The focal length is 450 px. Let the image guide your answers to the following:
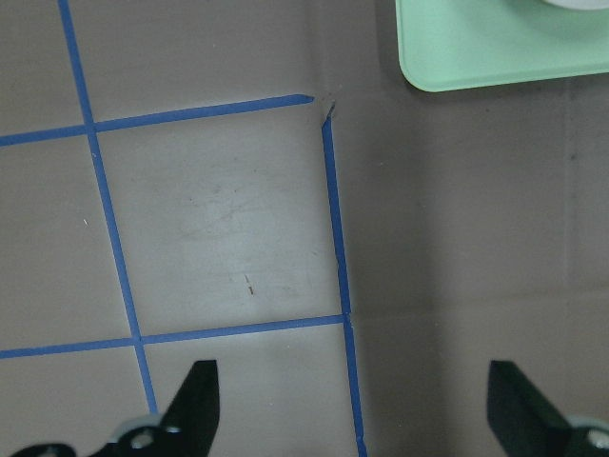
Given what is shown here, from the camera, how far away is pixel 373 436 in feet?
1.730

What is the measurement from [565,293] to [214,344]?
39.2 cm

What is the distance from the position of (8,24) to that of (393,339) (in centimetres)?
50.7

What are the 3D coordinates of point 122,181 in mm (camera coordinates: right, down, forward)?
(-198, -49, 462)

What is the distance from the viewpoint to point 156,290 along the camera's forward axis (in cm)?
49.0

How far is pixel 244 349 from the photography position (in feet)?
1.655

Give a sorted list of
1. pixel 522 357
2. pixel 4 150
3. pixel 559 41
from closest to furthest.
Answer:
pixel 559 41 < pixel 4 150 < pixel 522 357

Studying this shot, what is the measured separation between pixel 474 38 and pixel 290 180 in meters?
0.224

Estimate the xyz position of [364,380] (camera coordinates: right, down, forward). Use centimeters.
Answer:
(6.0, 17.4, 51.1)

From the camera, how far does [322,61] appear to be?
1.416 feet

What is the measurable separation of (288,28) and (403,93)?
5.03 inches

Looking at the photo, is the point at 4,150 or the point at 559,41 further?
the point at 4,150

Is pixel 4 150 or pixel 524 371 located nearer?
pixel 4 150

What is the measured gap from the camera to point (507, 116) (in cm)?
44.1

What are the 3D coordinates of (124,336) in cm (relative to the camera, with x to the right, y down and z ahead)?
(-21.4, 12.3, 50.4)

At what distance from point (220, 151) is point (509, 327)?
1.205 ft

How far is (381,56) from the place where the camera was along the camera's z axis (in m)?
0.430

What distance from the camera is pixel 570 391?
511 millimetres

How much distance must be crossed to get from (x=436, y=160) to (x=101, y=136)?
341 millimetres

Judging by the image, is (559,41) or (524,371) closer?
(559,41)

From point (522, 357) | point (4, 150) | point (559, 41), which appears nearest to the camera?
point (559, 41)

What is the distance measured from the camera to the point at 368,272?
48.1 cm

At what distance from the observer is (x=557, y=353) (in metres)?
0.500
